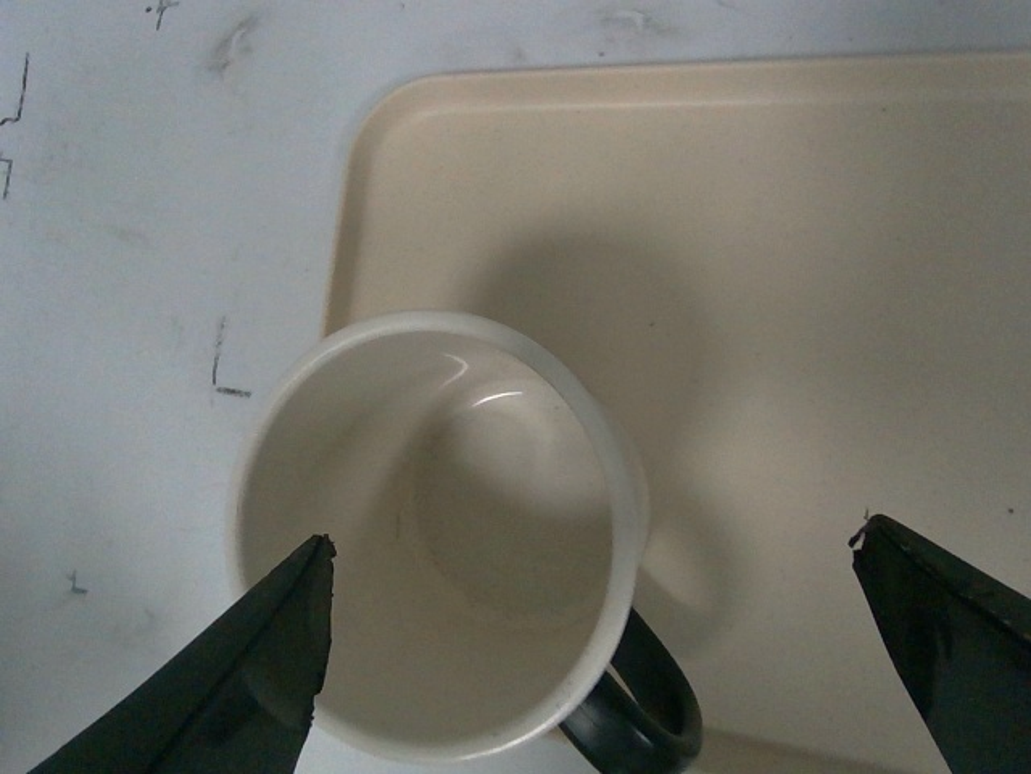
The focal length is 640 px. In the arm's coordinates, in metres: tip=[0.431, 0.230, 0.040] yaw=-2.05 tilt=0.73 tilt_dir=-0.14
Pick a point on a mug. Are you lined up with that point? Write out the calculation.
Mug: at (474, 487)
Spot straight below the gripper: (597, 530)
Gap right in the picture ≈ -0.056 m
Gap up in the picture ≈ 0.009 m
Picture right, in the arm's axes = (cos(yaw), sin(yaw)) = (cos(-2.05), sin(-2.05)) = (-0.461, -0.887)
Picture up, in the arm's axes = (-sin(yaw), cos(yaw)) = (0.887, -0.461)
Move = gap right * picture right + gap up * picture up = -0.056 * (-0.461, -0.887) + 0.009 * (0.887, -0.461) = (0.034, 0.046) m
Goal = tip + move = (0.431, 0.230) + (0.034, 0.046) = (0.465, 0.276) m
Distance to move = sqrt(0.034^2 + 0.046^2) = 0.057 m
Lined up (within 0.02 m)? 0.057 >= 0.02, so no
